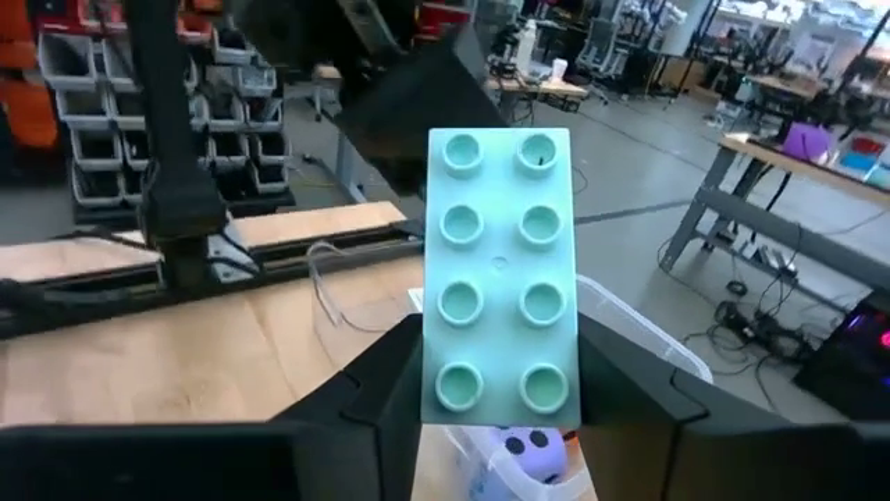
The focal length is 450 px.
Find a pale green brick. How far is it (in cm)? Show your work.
Position in the image: (502, 272)
Endpoints: (500, 128), (500, 426)
Size in the image = 426 − 128 = 298 px
Physical size ≈ 6.5 cm
Depth = focal length × physical size / size in the image = 450 × 6.5 / 298 = 9.8 cm
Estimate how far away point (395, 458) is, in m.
0.069
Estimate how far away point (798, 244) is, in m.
2.249
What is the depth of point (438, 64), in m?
0.152
